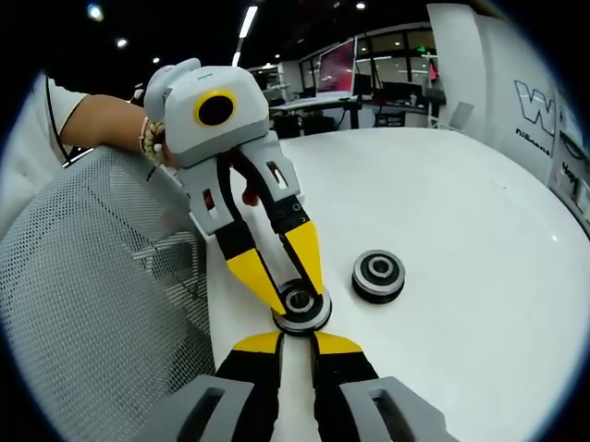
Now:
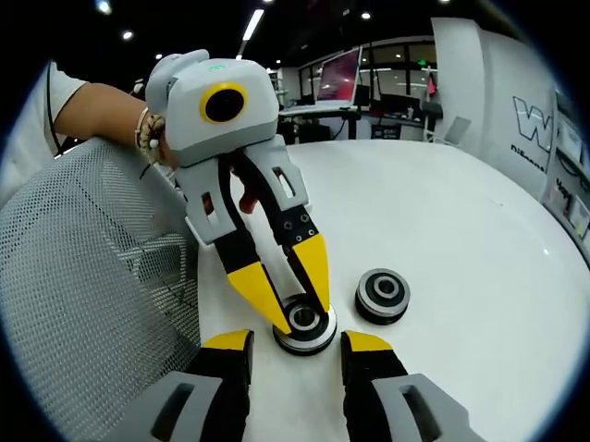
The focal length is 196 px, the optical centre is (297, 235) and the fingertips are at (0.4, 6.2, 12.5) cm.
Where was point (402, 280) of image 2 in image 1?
[397, 260]
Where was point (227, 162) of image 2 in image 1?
[225, 160]
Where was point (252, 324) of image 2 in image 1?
[254, 307]
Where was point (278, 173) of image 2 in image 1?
[273, 167]
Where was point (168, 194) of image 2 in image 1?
[176, 193]
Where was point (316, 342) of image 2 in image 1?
[311, 323]
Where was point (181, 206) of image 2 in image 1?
[187, 203]
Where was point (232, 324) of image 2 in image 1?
[235, 307]
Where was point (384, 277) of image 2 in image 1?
[378, 258]
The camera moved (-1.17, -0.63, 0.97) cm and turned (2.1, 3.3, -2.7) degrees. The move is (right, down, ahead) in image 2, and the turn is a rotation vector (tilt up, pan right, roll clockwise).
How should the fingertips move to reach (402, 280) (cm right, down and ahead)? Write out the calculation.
Same point in image 1: (397, 260)
Lens distortion: too large to triangulate
Depth ≈ 13.3 cm
Right of the camera ≈ 8.1 cm
Down from the camera ≈ 3.5 cm
Offset = (right, down, depth) - fingertips = (8.1, 3.5, 13.3) - (0.4, 6.2, 12.5) = (7.7, -2.7, 0.8) cm
Would closing now pinch that exact spot? no
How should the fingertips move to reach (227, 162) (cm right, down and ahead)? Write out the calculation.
Same point in image 1: (225, 160)
Lens distortion: too large to triangulate
Depth ≈ 13.1 cm
Right of the camera ≈ -5.2 cm
Down from the camera ≈ -5.4 cm
Offset = (right, down, depth) - fingertips = (-5.2, -5.4, 13.1) - (0.4, 6.2, 12.5) = (-5.6, -11.6, 0.6) cm
Would closing now pinch that exact spot? no
